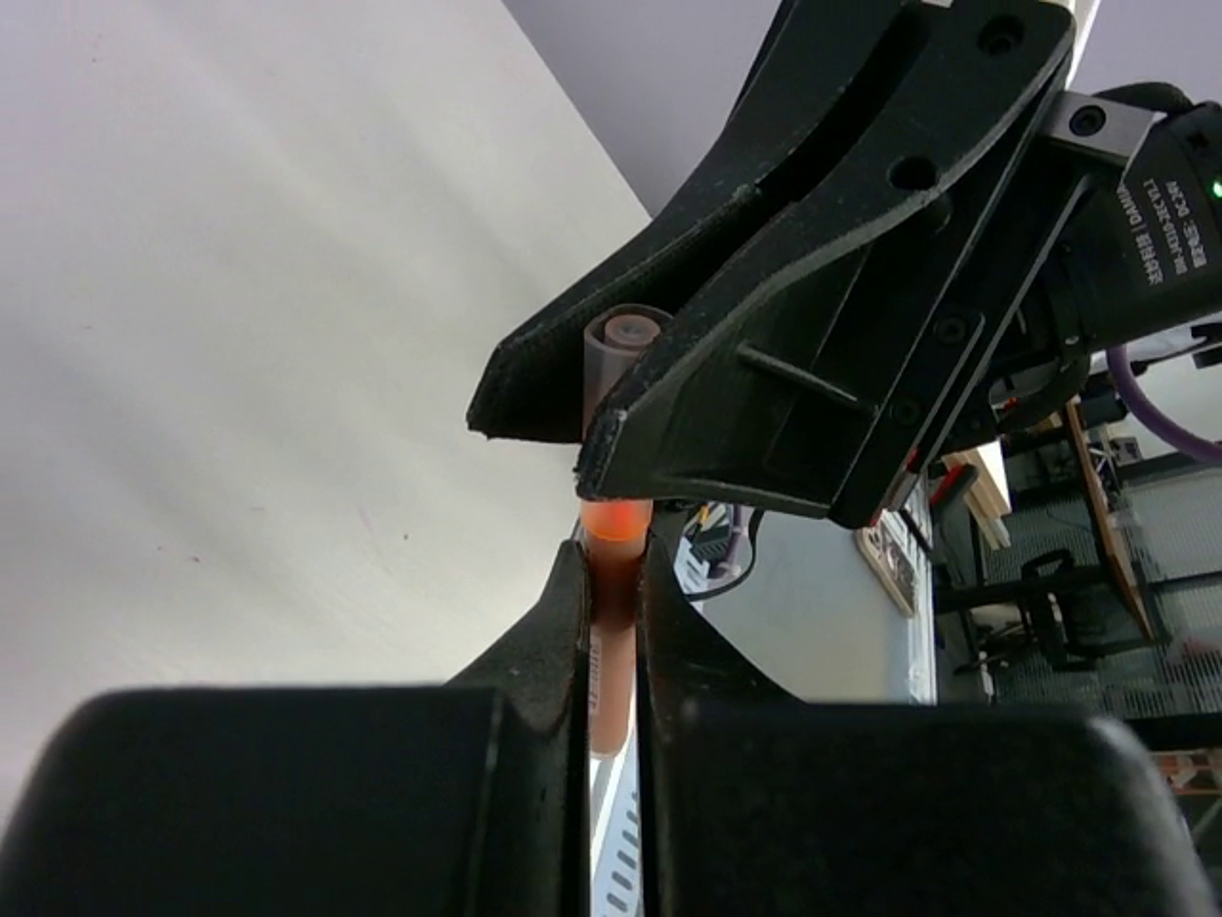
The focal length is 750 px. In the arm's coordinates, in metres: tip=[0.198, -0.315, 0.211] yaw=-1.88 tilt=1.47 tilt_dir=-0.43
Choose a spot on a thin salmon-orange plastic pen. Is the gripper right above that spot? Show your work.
Thin salmon-orange plastic pen: pixel (621, 333)
Spot straight below the gripper: (612, 555)
Offset right in the image ≈ -0.042 m
Offset up in the image ≈ 0.007 m
Image right, in the arm's axes = (cos(yaw), sin(yaw)) = (cos(-1.88), sin(-1.88)) = (-0.304, -0.953)
Image up, in the arm's axes = (-sin(yaw), cos(yaw)) = (0.953, -0.304)
Move = offset right × image right + offset up × image up = -0.042 × (-0.304, -0.953) + 0.007 × (0.953, -0.304) = (0.019, 0.038) m
New position = tip + move = (0.198, -0.315) + (0.019, 0.038) = (0.217, -0.277) m
Distance to move = √(0.019² + 0.038²) = 0.042 m
Lined up (within 0.02 m)? 0.042 ≥ 0.02, so no
